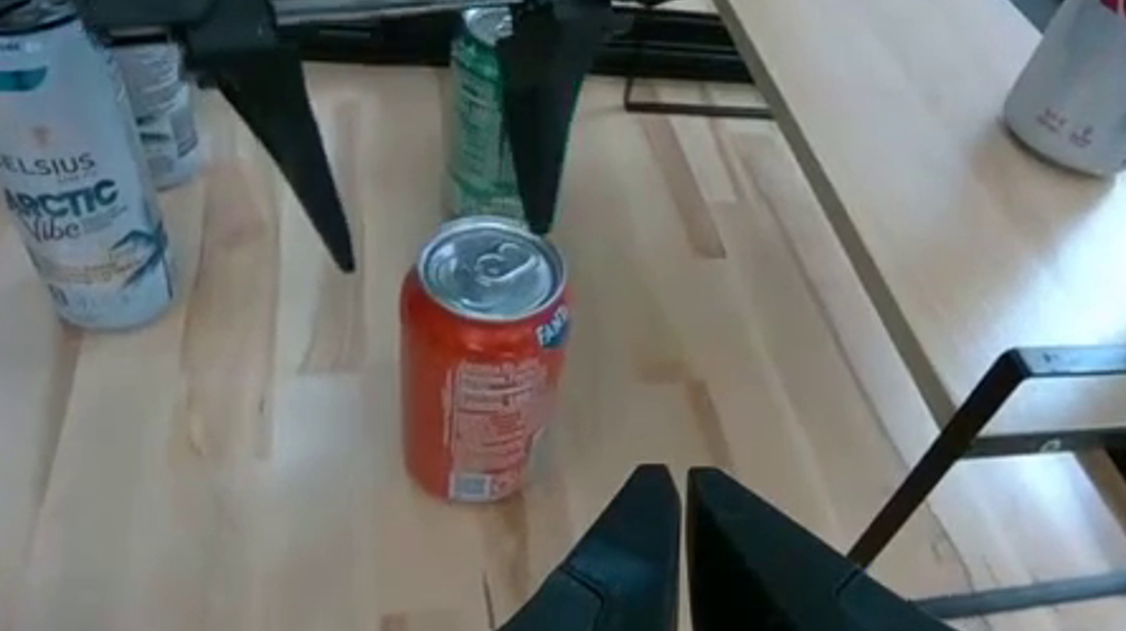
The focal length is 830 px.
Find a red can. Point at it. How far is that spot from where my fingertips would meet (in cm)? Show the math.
Where the fingertips would meet: at (699, 508), depth ~ 10.9 cm
Red can: at (485, 285), depth ~ 29.6 cm
Forward = object depth - fingertip depth = 29.6 - 10.9 = 18.7 cm
Right of the fingertips ~ -5.8 cm
Down from the fingertips ~ -4.8 cm
Total distance = sqrt(forward**2 + right**2 + down**2) = sqrt(18.7**2 + (-5.8)**2 + (-4.8)**2) = 20.2 cm
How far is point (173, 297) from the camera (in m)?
0.418
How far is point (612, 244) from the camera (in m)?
0.507
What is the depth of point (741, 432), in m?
0.430
